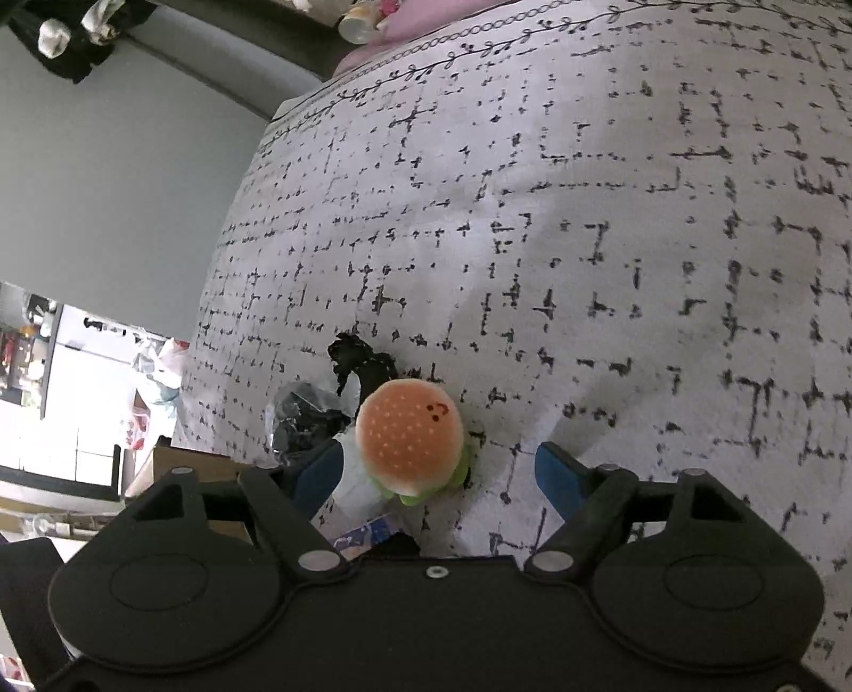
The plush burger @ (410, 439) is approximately 47 millimeters in width.
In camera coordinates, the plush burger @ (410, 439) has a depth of 163 millimeters.
